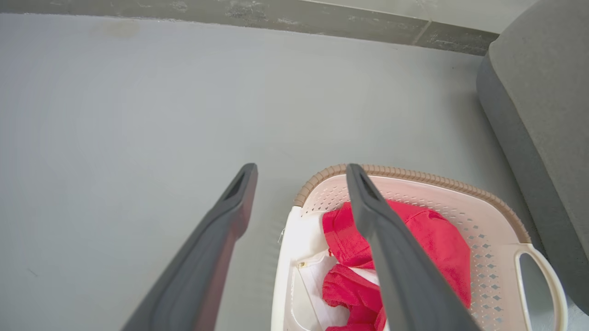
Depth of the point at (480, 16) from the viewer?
Somewhere near 0.565 m.
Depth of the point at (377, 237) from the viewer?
Somewhere near 0.074 m.
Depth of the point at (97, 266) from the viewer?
Somewhere near 0.272 m.
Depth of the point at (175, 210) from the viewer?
Somewhere near 0.315 m.
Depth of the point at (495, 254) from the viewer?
Somewhere near 0.267 m.
